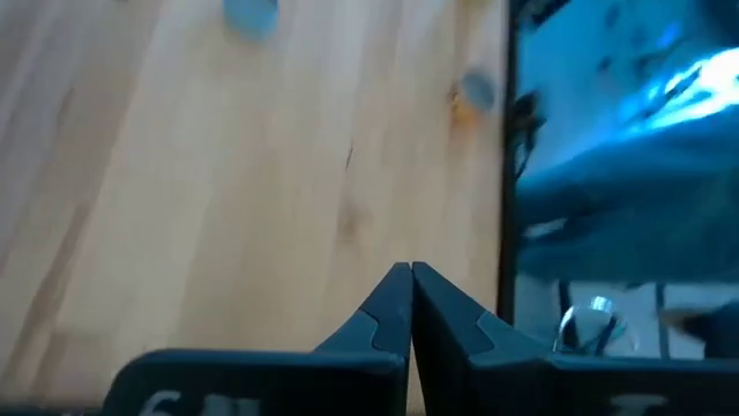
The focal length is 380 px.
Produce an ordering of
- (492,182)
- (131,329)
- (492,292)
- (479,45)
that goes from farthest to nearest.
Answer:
1. (479,45)
2. (492,182)
3. (492,292)
4. (131,329)

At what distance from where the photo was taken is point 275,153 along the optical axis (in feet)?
1.406

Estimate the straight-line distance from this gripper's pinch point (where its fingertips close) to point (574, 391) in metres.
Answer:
0.075

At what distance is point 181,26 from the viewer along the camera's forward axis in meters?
0.416

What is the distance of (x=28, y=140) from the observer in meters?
0.340

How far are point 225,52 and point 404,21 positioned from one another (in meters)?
0.263

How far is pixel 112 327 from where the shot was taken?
336 millimetres

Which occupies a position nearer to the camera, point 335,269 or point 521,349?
point 521,349

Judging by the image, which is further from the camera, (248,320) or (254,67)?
(254,67)

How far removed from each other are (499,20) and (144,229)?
61.5 centimetres

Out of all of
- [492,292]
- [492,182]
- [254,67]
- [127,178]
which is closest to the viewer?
[127,178]

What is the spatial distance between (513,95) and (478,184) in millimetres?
169

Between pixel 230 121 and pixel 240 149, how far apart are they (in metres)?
0.034

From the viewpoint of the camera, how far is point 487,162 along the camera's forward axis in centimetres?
55.3

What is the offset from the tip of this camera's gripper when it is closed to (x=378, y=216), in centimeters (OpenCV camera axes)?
(-0.3, -1.3, 35.4)

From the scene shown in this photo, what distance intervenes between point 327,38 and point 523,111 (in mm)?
299

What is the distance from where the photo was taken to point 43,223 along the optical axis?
1.088 feet

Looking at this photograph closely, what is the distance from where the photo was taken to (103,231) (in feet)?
1.143

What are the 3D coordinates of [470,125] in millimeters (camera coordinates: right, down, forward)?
(145, -128, 554)

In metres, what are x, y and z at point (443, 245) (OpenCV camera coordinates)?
(0.094, 0.045, 0.493)

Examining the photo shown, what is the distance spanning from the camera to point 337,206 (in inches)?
17.53

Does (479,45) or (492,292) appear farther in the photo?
(479,45)

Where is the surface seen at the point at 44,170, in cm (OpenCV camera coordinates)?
(-30.2, -3.8, 34.0)

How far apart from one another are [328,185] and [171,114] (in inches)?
7.22

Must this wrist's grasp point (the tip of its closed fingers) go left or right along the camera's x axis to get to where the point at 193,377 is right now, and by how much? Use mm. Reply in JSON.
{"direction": "left", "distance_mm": 27}

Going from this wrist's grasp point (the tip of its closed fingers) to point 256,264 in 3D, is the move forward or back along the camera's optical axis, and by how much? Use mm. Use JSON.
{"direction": "forward", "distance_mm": 287}

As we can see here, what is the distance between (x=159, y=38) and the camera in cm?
40.4
